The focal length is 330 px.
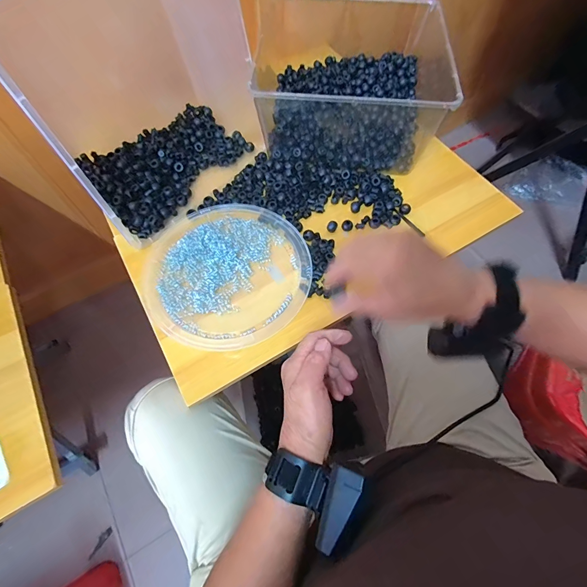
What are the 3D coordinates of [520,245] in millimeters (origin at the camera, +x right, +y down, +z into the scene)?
(742, -158, 1073)

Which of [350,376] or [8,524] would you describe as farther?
[8,524]

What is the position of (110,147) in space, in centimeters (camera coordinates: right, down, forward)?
(-29.8, -23.7, 53.4)

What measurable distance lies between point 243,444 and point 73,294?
0.83 m

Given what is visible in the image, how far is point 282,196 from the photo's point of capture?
0.54m

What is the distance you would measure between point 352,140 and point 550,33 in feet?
3.66

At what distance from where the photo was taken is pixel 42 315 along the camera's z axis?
0.90m

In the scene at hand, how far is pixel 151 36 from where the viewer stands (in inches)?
20.47

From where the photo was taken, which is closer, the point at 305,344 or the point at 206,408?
the point at 305,344

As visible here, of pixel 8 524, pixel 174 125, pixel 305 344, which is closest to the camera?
pixel 305 344

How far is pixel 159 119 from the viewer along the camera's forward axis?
0.57 metres

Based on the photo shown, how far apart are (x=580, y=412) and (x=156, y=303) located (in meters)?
0.61

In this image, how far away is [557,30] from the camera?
3.622 ft

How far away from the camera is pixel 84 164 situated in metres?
0.50

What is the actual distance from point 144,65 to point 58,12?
11.7cm

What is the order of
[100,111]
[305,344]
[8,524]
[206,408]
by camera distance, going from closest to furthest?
[305,344], [206,408], [100,111], [8,524]

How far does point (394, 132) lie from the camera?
59.3 cm

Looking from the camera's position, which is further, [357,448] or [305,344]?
[357,448]

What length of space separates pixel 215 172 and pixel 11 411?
1.534 feet

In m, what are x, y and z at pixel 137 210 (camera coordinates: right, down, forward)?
(-0.239, -0.127, 0.502)

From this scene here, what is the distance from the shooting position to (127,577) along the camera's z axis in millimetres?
696

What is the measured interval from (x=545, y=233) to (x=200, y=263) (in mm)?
1207

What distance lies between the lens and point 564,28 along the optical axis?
1.10 metres
